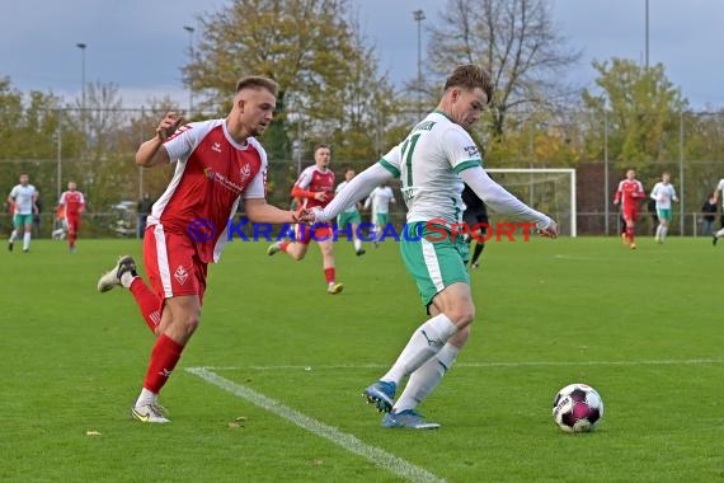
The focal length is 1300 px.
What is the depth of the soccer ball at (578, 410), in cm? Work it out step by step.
Edges: (551, 408), (604, 408)
Real size ≈ 28.9 cm
Size in pixels = 604 - 551 = 53 px
Depth = focal length · real size / size in pixels = 1300 · 28.9 / 53 = 708.9 cm
